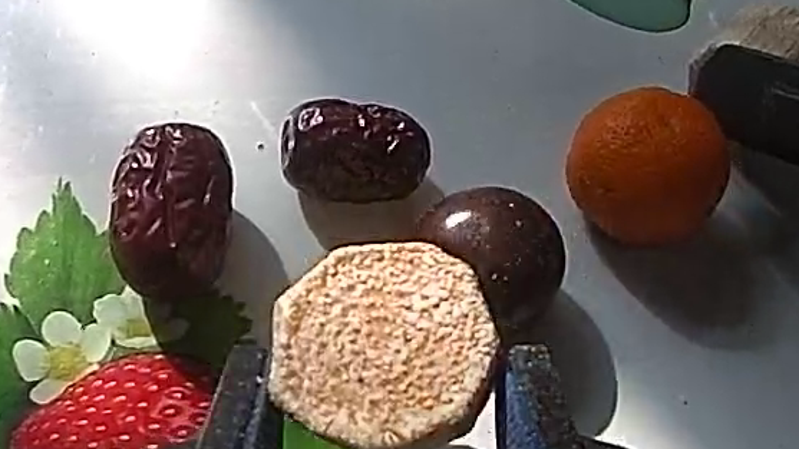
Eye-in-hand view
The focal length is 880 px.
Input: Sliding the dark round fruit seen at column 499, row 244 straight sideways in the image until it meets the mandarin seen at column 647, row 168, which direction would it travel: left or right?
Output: Right
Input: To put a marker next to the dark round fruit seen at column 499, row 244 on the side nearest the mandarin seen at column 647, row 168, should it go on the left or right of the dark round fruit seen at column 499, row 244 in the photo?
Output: Right
